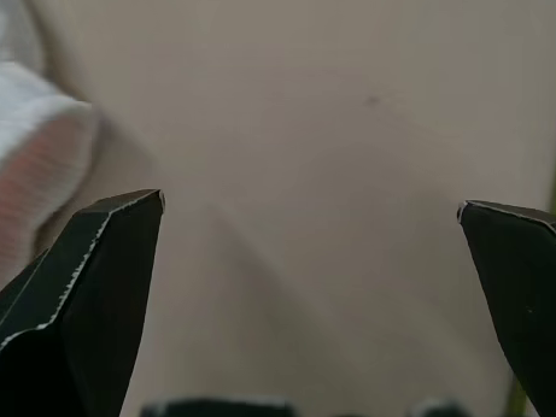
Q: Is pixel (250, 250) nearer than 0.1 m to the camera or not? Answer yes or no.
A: no
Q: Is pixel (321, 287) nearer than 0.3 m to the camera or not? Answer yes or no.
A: yes
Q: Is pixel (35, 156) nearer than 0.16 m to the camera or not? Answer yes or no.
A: yes
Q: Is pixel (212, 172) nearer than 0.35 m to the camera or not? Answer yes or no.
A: yes
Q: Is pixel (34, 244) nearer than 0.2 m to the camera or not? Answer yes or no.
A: yes
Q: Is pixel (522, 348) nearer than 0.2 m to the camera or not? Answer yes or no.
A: yes
